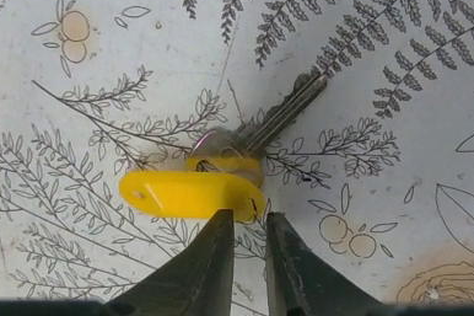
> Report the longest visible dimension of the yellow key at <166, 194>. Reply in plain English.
Somewhere around 4.9 centimeters.
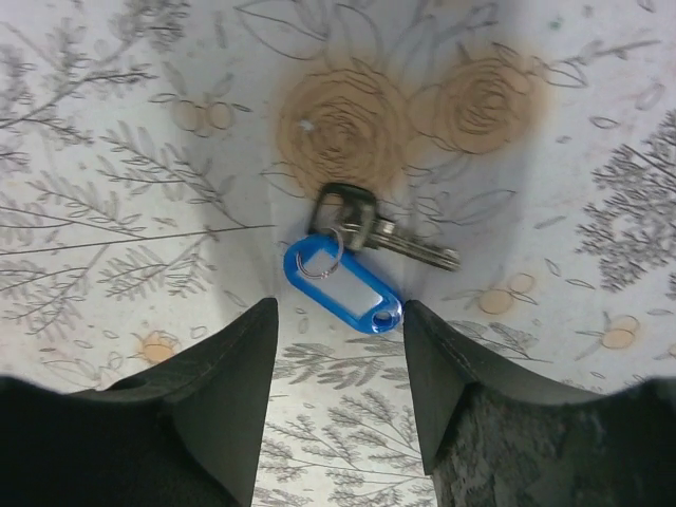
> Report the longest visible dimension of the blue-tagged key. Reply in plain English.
Somewhere around 4.8 centimeters.
